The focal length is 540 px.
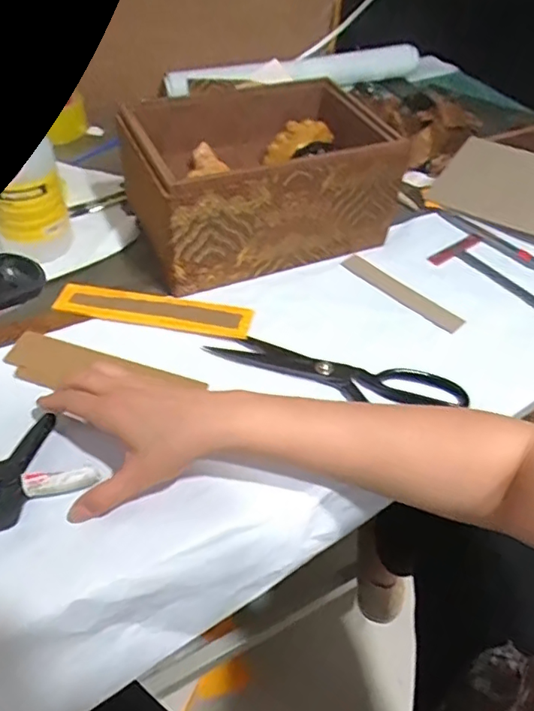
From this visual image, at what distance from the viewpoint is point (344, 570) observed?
960mm

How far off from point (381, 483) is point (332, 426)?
5.6 centimetres

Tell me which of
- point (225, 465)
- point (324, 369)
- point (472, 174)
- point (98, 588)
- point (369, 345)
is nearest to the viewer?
point (98, 588)

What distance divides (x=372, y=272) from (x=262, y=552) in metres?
0.349

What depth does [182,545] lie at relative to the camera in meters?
0.403

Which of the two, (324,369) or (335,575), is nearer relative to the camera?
(324,369)

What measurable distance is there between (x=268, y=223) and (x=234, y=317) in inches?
4.20

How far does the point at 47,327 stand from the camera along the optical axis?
0.542m

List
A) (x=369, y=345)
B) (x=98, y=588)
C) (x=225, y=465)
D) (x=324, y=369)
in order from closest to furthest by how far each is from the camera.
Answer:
(x=98, y=588), (x=225, y=465), (x=324, y=369), (x=369, y=345)

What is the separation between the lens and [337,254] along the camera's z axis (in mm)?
654

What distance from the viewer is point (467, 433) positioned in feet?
1.242

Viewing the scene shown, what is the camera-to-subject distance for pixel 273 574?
0.450 meters

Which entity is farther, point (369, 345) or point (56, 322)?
point (369, 345)

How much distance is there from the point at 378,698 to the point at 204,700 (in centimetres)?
30.2

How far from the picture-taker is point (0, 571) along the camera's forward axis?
0.386 metres

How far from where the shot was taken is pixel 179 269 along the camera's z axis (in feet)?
1.835

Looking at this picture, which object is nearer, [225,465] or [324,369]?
[225,465]

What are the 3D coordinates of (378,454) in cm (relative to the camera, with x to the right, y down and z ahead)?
(7.9, 7.0, 38.4)

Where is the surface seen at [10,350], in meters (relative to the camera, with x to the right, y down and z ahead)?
(-0.245, -0.005, 0.516)

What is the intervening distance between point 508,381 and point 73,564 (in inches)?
22.92

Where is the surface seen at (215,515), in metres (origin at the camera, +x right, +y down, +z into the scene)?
(-0.040, 0.124, 0.418)

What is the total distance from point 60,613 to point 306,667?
2.486 ft

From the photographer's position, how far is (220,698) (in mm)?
954
